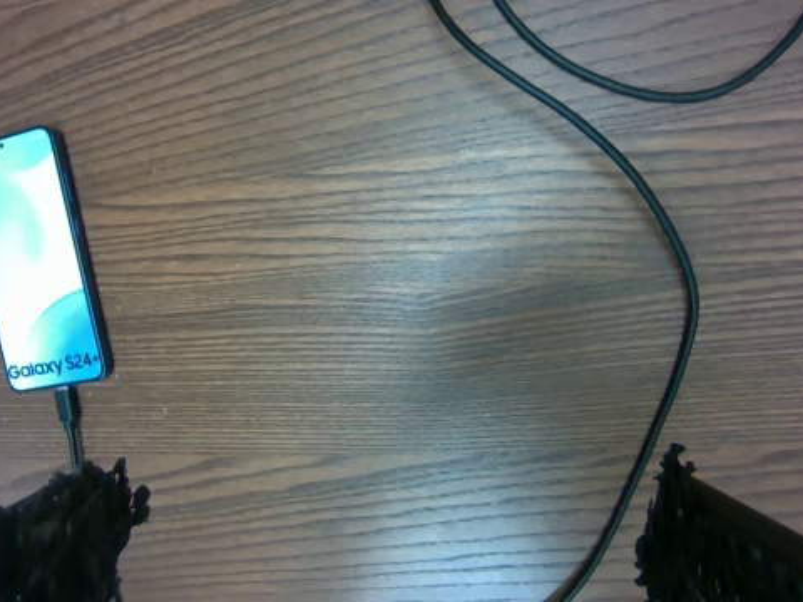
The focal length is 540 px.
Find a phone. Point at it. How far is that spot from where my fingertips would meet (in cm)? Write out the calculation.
Where the fingertips would meet: at (390, 497), depth ≈ 9.5 cm
Phone: at (15, 174), depth ≈ 33.2 cm
Ahead = object depth − fingertip depth = 33.2 − 9.5 = 23.7 cm
Right of the fingertips ≈ -23.2 cm
Down from the fingertips ≈ -11.1 cm
Total distance = √(ahead² + right² + down²) = √(23.7² + (-23.2)² + (-11.1)²) = 35.0 cm
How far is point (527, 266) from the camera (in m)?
0.29
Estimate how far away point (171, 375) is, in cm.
33.4
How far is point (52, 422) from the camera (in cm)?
35.4
